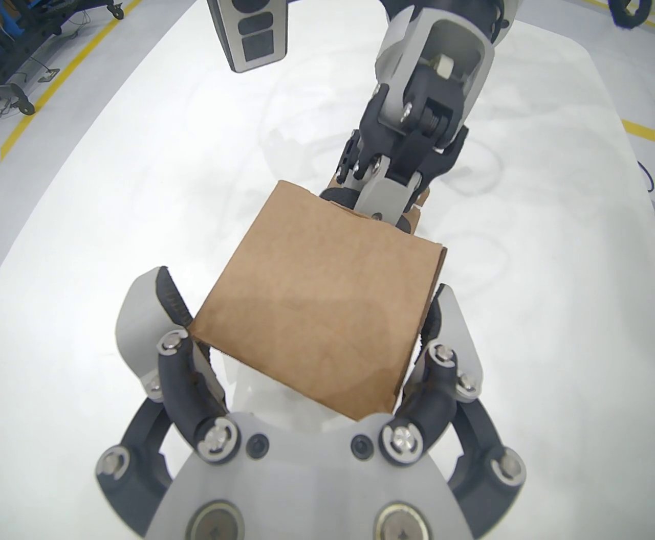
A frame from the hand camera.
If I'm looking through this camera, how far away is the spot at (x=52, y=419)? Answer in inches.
approx. 5.8 in
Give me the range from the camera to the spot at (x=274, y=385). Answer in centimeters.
approx. 15.9 cm
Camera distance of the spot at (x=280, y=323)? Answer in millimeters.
approx. 93 mm
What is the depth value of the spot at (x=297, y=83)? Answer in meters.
approx. 0.260 m
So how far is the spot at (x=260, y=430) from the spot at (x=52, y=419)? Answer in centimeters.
approx. 19.4 cm
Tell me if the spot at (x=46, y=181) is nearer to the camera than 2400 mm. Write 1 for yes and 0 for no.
1
